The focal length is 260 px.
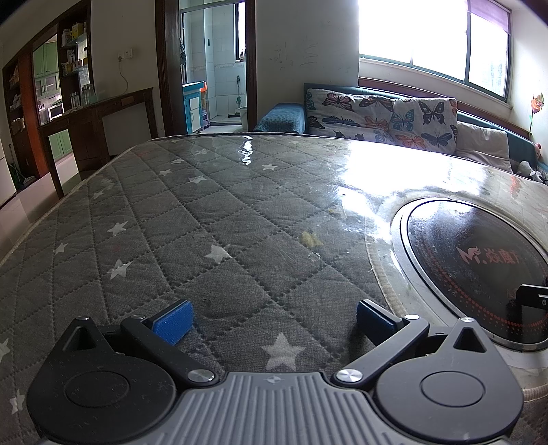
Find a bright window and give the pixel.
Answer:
(427, 34)

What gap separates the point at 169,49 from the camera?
157.0cm

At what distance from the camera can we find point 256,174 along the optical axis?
32.0 centimetres

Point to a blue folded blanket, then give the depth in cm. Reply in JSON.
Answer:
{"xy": [283, 116], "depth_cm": 119.5}

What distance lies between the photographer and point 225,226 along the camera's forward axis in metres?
0.23

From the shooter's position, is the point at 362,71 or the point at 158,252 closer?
the point at 158,252

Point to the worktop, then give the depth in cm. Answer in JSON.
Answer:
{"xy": [212, 219], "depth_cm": 23.7}

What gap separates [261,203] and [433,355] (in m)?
0.22

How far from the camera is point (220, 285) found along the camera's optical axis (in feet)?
0.56

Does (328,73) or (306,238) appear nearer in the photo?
(306,238)

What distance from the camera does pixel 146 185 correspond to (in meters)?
0.31

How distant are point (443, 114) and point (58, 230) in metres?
2.08

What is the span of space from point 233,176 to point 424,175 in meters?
0.29

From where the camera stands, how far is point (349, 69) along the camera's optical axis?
1524 mm

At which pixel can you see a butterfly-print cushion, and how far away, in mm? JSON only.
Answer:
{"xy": [380, 114], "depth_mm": 1454}

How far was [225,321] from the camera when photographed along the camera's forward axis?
14.8cm

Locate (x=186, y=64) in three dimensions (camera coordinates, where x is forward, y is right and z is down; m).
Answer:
(3.014, -1.356, -2.684)

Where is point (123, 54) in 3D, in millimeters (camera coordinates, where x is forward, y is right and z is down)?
(1517, -1376, -1696)

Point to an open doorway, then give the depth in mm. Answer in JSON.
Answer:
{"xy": [215, 62], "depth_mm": 3286}

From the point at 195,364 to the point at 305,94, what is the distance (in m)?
1.84

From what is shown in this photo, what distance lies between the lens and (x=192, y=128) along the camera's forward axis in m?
2.87

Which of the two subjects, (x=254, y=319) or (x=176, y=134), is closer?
(x=254, y=319)
